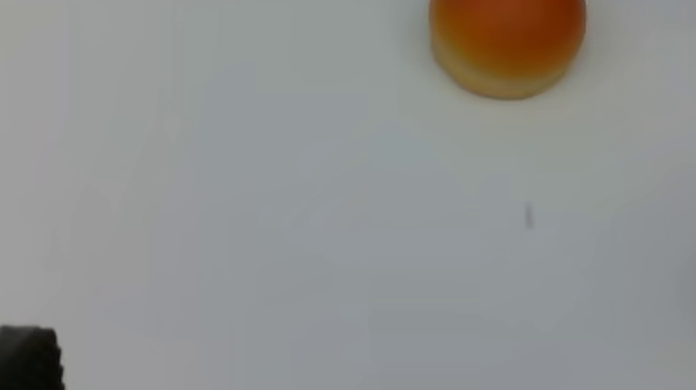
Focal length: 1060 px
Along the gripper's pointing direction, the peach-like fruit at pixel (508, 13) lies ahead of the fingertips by 300 mm.
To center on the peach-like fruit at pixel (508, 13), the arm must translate right.
